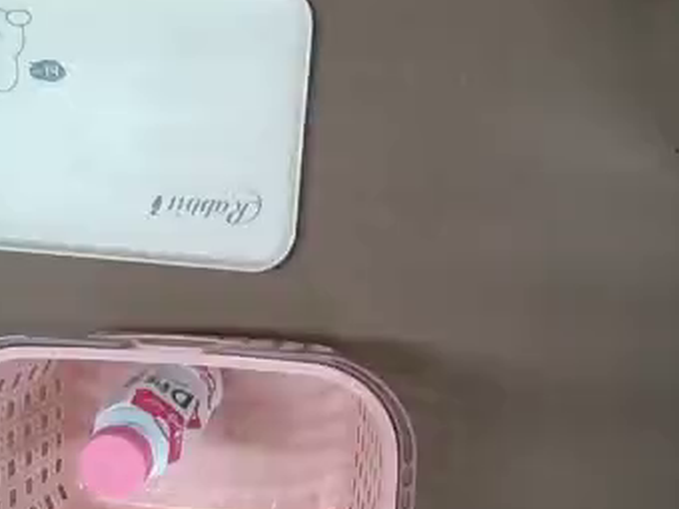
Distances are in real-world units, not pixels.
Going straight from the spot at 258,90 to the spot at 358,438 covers 27.7 cm.
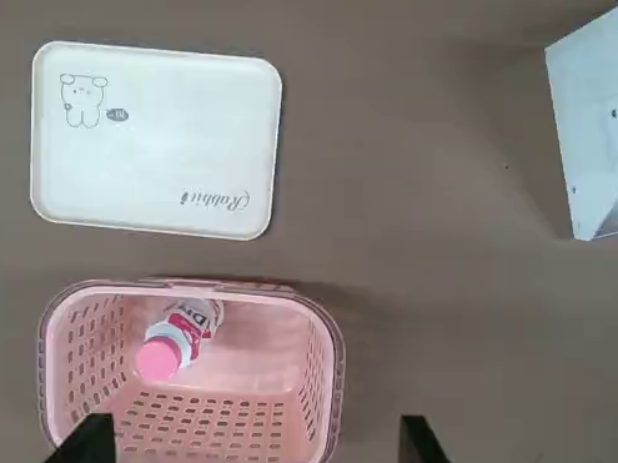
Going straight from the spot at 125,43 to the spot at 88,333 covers 35.4 cm.
